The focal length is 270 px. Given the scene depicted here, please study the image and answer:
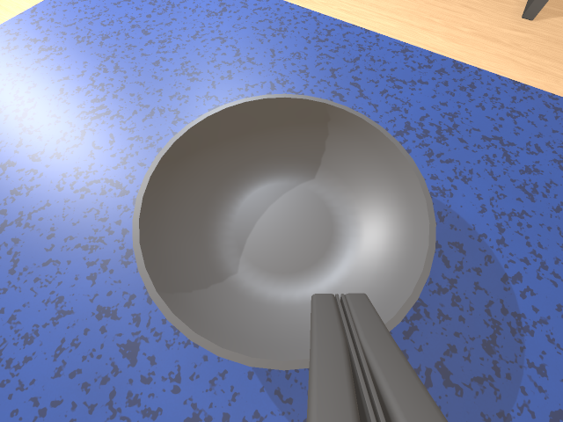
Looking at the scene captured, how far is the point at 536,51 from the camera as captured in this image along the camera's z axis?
1.223 metres

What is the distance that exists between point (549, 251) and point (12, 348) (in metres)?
0.295

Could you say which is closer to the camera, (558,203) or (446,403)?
(446,403)

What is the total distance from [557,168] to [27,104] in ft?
1.269

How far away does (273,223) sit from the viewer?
158mm

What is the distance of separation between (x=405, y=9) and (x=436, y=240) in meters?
1.690

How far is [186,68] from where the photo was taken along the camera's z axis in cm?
22.2

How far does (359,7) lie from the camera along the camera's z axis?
1367mm

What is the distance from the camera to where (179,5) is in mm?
262

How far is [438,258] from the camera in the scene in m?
0.153

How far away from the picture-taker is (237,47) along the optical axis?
0.769 feet

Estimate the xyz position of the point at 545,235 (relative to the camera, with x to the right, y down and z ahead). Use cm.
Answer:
(15.9, 1.5, 16.0)

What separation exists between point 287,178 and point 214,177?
0.150 ft

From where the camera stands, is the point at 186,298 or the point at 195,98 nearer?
the point at 186,298

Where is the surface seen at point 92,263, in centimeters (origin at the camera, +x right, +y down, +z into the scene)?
(-10.7, 3.0, 15.1)

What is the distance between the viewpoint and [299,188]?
6.62 inches

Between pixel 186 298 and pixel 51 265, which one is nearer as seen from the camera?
pixel 186 298
